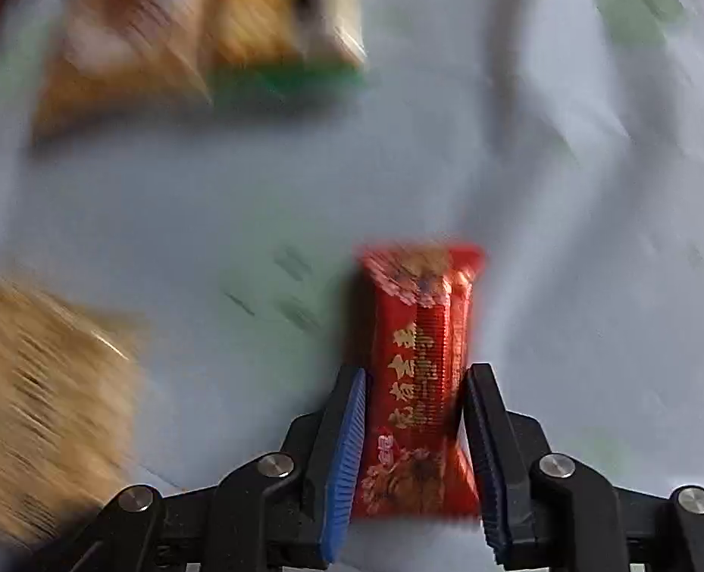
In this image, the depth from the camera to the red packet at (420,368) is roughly 0.11 m.
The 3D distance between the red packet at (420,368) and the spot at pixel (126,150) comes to 0.13 m.
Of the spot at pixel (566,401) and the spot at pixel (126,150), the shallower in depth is the spot at pixel (566,401).
